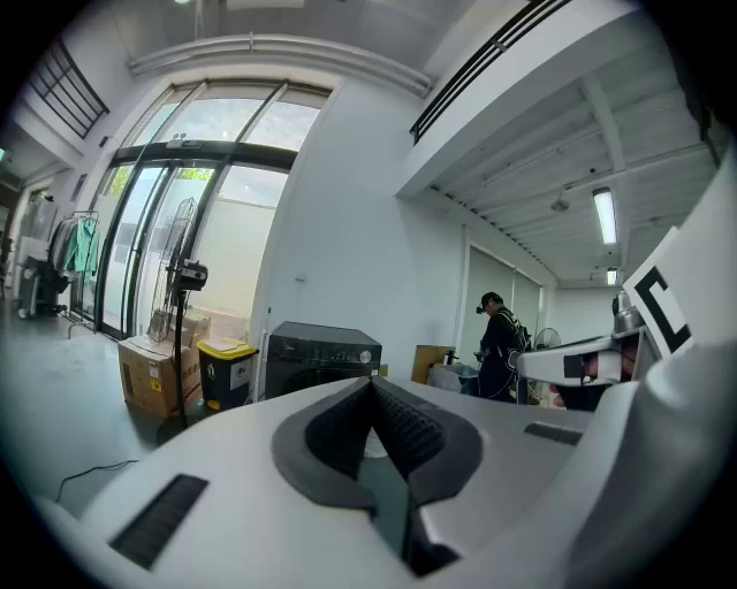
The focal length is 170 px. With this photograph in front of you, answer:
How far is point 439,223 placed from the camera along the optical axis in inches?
81.86

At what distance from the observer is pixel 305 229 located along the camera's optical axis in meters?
1.54

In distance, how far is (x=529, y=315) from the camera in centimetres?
310.1

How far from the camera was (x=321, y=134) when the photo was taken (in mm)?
1575

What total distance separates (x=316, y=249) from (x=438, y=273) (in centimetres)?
143.0

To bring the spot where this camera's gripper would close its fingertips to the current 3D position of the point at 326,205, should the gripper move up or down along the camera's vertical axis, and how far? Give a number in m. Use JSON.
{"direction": "up", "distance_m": 0.933}

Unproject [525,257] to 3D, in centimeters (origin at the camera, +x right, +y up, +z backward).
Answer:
(316.9, 73.4, -277.7)

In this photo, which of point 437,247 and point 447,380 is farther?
point 437,247

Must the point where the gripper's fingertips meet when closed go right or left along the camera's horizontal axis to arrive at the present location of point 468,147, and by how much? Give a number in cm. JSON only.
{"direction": "right", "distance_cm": 77.4}

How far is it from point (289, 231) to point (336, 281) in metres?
0.65

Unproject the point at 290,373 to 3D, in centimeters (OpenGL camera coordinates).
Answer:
(-38.4, -39.7, -77.6)

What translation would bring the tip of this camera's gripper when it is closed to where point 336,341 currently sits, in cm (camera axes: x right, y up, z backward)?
(-17.3, -19.6, -77.3)

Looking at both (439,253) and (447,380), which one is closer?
(447,380)

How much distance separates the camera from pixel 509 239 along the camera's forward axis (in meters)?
2.51

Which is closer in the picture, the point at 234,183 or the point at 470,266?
the point at 234,183

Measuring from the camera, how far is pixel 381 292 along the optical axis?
177.3cm

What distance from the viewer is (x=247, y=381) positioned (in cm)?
119.9

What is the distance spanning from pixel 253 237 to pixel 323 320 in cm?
118.5

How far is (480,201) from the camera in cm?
192.9

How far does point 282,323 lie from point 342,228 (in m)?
1.06

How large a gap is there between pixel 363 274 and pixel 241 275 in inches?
50.65

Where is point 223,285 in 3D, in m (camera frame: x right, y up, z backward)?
(-1.521, 0.079, -1.526)

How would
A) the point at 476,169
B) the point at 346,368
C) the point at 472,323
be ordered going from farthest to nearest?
the point at 472,323 > the point at 476,169 > the point at 346,368

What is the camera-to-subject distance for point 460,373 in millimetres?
1763

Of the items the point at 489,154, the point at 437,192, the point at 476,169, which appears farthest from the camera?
the point at 437,192

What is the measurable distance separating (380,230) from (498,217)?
6.190 feet

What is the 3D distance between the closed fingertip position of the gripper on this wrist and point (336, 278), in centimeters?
155.7
